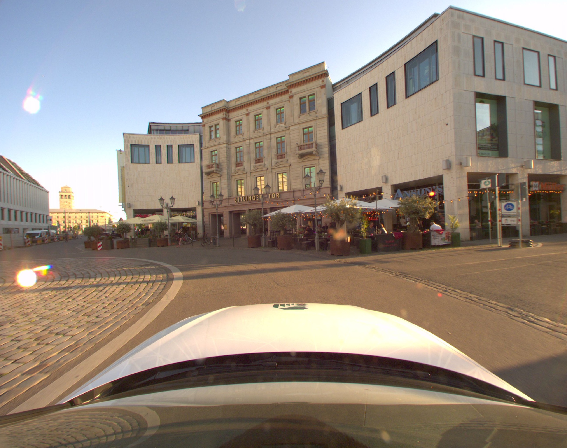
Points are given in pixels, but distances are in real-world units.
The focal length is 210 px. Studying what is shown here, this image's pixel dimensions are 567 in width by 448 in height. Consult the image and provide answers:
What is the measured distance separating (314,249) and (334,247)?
7.92 feet

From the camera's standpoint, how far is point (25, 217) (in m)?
45.0

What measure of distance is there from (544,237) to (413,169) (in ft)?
27.8

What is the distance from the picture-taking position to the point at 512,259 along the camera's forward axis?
7052mm

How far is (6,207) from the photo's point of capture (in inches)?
1520

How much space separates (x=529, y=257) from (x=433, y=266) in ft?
12.7

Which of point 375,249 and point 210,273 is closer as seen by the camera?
point 210,273

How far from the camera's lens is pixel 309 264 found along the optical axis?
7.90m

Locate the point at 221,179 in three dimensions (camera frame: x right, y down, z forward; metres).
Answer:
(-8.35, -5.40, 26.65)

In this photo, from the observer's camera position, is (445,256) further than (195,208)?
No

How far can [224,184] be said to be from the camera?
86.7ft

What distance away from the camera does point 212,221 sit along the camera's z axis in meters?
27.9

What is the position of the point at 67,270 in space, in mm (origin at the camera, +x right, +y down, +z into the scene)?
(-8398, 1808, 8092)

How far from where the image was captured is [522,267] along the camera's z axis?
6032 millimetres

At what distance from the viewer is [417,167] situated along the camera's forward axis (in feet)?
49.0

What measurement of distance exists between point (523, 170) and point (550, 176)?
476cm

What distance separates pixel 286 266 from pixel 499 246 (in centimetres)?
1035

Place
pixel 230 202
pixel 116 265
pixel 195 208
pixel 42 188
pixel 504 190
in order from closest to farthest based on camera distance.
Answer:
pixel 116 265
pixel 504 190
pixel 230 202
pixel 195 208
pixel 42 188

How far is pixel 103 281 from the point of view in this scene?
20.5 feet

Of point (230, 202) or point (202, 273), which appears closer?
point (202, 273)

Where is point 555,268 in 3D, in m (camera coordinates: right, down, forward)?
(7.40, 1.24, 5.86)

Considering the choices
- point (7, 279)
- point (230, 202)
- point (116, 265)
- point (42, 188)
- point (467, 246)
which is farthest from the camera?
point (42, 188)

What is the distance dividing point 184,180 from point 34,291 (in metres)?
25.4
